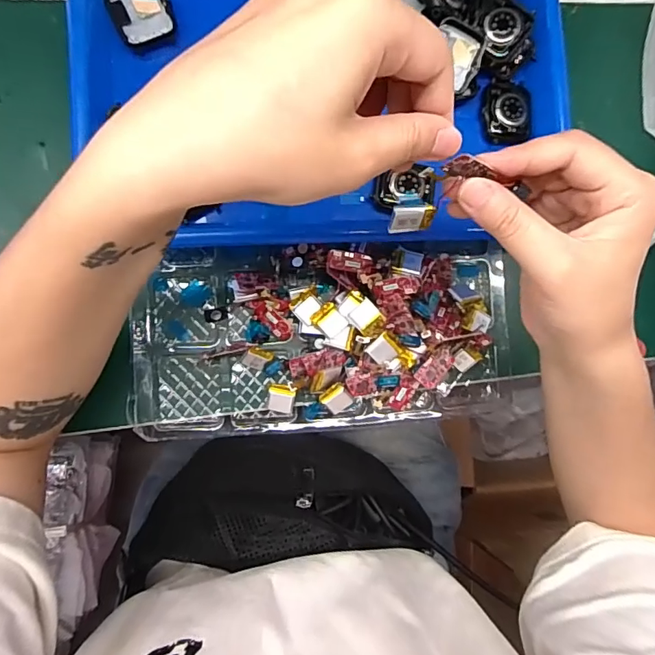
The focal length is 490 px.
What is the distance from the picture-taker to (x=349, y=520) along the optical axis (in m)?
0.408

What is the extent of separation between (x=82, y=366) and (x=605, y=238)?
251 millimetres

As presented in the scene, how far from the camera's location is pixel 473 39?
1.106 ft

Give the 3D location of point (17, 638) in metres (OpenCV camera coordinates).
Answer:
(-0.138, 0.138, 0.218)

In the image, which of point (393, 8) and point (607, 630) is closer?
point (393, 8)

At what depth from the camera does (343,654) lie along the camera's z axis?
0.276m

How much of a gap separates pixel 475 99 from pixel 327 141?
0.245 metres

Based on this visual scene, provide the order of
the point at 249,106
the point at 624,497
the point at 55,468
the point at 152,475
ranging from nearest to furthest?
the point at 249,106, the point at 624,497, the point at 152,475, the point at 55,468

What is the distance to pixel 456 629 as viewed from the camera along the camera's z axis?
297 mm

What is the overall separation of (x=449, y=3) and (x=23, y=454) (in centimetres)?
38.6

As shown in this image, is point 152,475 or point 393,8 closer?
point 393,8

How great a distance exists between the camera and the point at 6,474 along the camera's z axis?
0.257m

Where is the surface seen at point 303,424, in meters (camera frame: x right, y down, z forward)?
(-0.016, 0.066, 0.331)

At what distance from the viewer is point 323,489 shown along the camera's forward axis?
1.400 feet

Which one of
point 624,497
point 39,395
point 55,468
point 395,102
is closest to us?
point 395,102

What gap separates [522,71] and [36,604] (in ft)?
1.456

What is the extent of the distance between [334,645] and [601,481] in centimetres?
19.8

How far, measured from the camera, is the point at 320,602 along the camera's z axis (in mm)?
308

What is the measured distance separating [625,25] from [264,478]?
484 millimetres

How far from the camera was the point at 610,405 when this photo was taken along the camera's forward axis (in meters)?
0.271

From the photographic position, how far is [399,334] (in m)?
0.330

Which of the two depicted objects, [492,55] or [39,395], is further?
[492,55]

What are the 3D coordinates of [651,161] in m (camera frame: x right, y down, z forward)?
(0.257, -0.132, 0.388)
